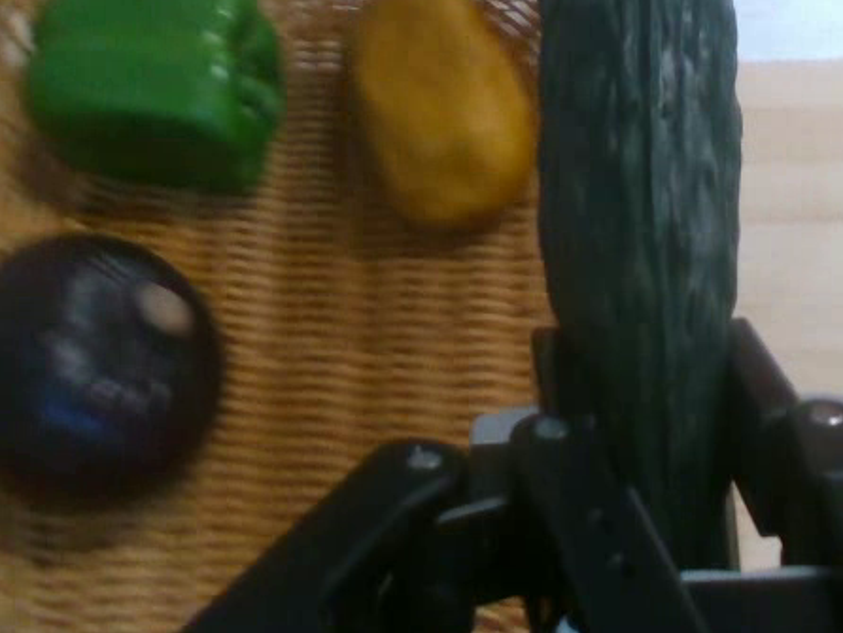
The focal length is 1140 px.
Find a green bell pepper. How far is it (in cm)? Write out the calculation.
Location: (154, 76)
Opposite edges: (30, 56), (284, 92)
Apparent size = sqrt((284 - 30)^2 + (92 - 56)^2) = 257 px
Physical size: about 8.4 cm
Distance from the camera = focal length * physical size / apparent size = 1140 * 8.4 / 257 = 37.3 cm
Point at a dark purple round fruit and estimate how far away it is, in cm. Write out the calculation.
Location: (82, 367)
Opposite edges: (1, 481), (164, 263)
Apparent size = sqrt((164 - 1)^2 + (481 - 263)^2) = 272 px
Physical size: about 7.5 cm
Distance from the camera = focal length * physical size / apparent size = 1140 * 7.5 / 272 = 31.4 cm
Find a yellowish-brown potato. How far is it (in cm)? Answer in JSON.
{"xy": [441, 101], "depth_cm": 36.9}
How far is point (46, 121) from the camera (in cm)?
38.1
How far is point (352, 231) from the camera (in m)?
0.403
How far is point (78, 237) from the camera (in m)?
0.342
